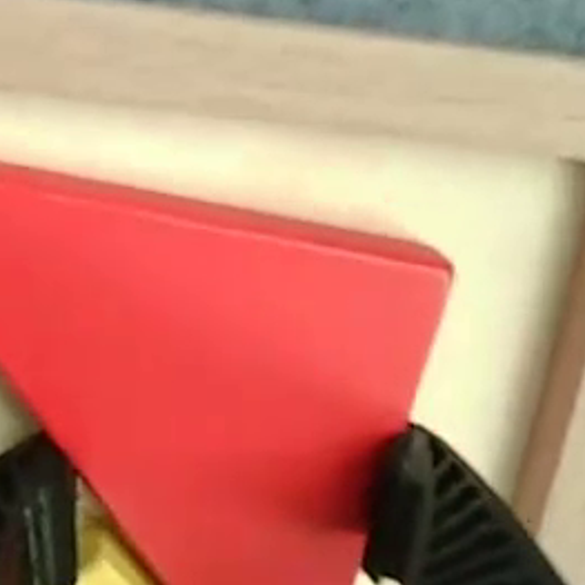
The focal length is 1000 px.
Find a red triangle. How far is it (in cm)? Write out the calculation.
Location: (170, 328)
Opposite edges: (60, 447), (338, 228)
Size in pixels = √((338 − 60)² + (447 − 228)²) = 354 px
Actual size ≈ 4.0 cm
Distance from the camera = focal length × actual size / size in pixels = 1000 × 4.0 / 354 = 11.3 cm
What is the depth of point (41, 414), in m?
0.114
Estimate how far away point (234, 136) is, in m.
0.112
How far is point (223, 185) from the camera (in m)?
0.114
